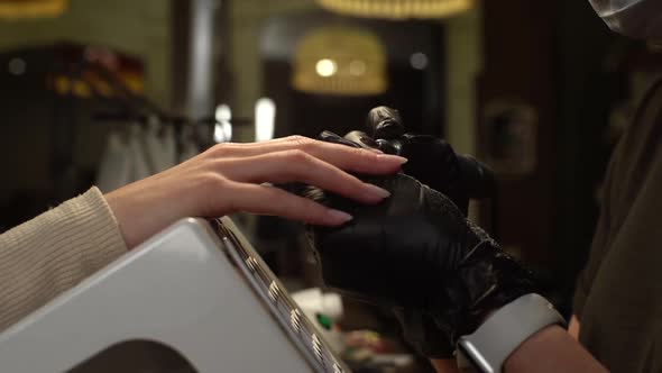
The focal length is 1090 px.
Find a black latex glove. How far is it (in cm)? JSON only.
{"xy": [416, 257], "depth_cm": 71.9}
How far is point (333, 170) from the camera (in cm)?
72.5
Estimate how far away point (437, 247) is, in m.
0.721
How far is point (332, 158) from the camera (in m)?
0.737
